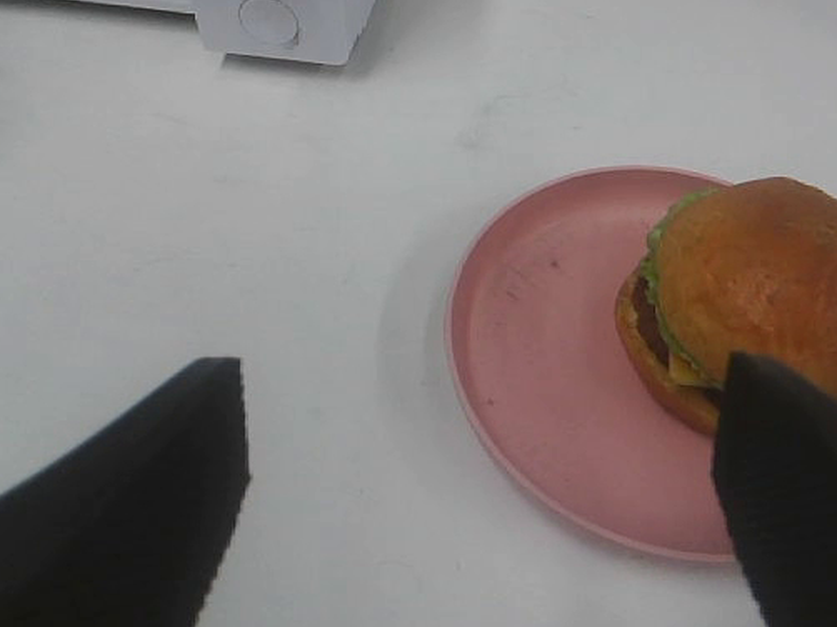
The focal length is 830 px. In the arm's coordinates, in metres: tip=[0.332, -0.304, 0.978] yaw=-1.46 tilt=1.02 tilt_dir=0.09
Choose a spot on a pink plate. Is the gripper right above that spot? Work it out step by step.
Pink plate: at (531, 367)
Spot straight below the gripper: below the image
Gap right in the image ≈ 0.041 m
Gap up in the image ≈ 0.130 m
Image right, in the arm's axes = (cos(yaw), sin(yaw)) = (cos(-1.46), sin(-1.46)) = (0.111, -0.994)
Image up, in the arm's axes = (-sin(yaw), cos(yaw)) = (0.994, 0.111)
Move = gap right × image right + gap up × image up = 0.041 × (0.111, -0.994) + 0.130 × (0.994, 0.111) = (0.134, -0.026) m
Target = tip + move = (0.332, -0.304) + (0.134, -0.026) = (0.466, -0.330) m
Distance to move = √(0.134² + (-0.026)²) = 0.136 m
Lined up (within 0.02 m)? 0.136 ≥ 0.02, so no
